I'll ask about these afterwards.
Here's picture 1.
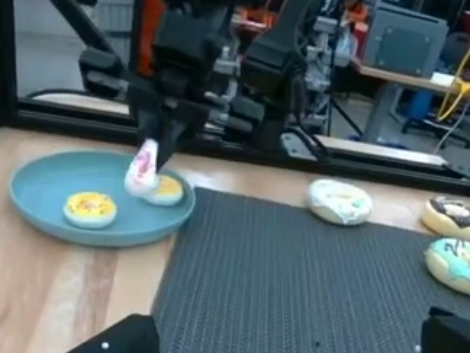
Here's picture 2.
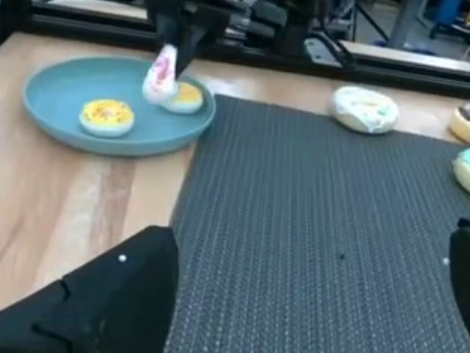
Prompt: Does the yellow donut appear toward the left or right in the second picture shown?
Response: left

